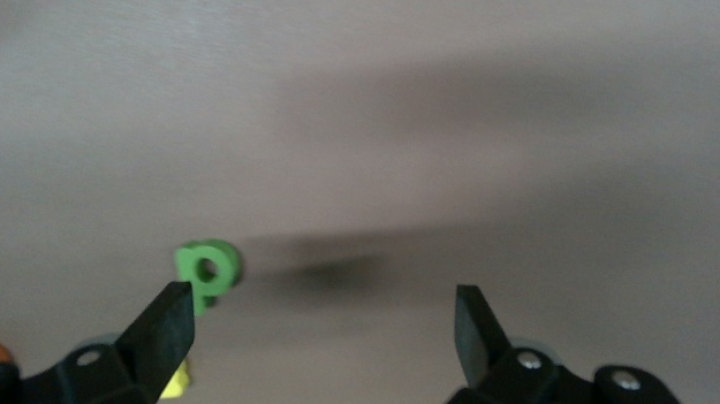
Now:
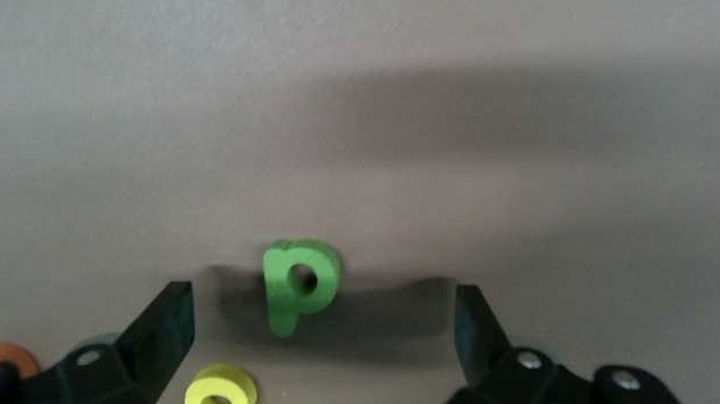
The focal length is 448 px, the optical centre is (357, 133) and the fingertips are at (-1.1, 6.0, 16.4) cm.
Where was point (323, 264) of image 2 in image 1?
[222, 258]
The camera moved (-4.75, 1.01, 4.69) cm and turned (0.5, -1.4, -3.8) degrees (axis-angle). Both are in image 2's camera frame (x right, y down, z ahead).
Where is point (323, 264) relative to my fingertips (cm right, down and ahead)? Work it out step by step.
In image 1: (222, 258)
Lens distortion: small
With the camera's turn undone = (222, 258) rotated by (-0.5, 1.4, 3.8) degrees = (225, 252)
Shift in x = 225 − 323 = -98 px
Pixels from centre = 225 − 357 = -132 px
Depth = (focal length × move right − pixels from centre × move ahead) / shift = (448 × (-4.75) − (-132) × 4.69) / (-98) = (-2128 − (-619.08)) / (-98) = -1508.92 / (-98) = 15.4 cm
Right of the camera = (x − centre x) × depth / focal length = (323 − 357) × 15.4 / 448 = -1.2 cm
Down from the camera = (y − centre y) × depth / focal length = (264 − 133) × 15.4 / 448 = 4.5 cm
Offset = (right, down, depth) − fingertips = (-1.2, 4.5, 15.4) − (-1.1, 6.0, 16.4) = (-0.1, -1.5, -1.0) cm
Between the fingers? maybe
